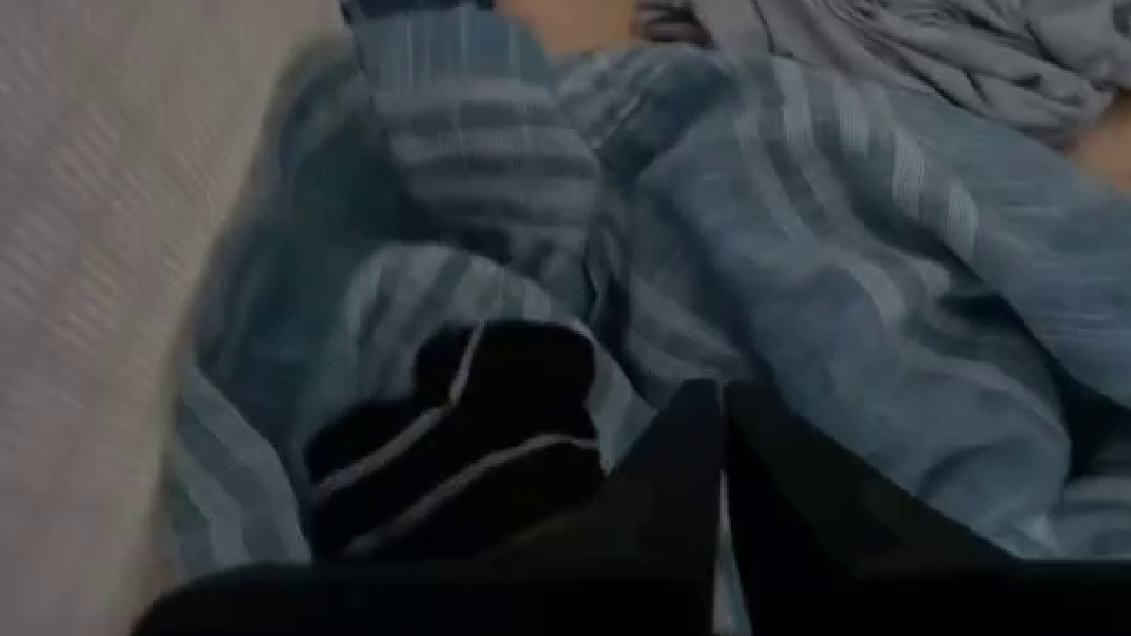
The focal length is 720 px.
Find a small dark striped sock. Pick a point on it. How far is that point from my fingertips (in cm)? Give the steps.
Where the fingertips would meet: pixel (723, 416), depth ≈ 11.0 cm
Small dark striped sock: pixel (463, 450), depth ≈ 19.6 cm
Ahead = object depth - fingertip depth = 19.6 - 11.0 = 8.6 cm
Right of the fingertips ≈ -6.3 cm
Down from the fingertips ≈ 2.4 cm
Straight-line distance = √(ahead² + right² + down²) = √(8.6² + (-6.3)² + 2.4²) = 10.9 cm
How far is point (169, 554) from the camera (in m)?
0.182
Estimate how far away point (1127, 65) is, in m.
0.329
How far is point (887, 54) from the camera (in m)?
0.310
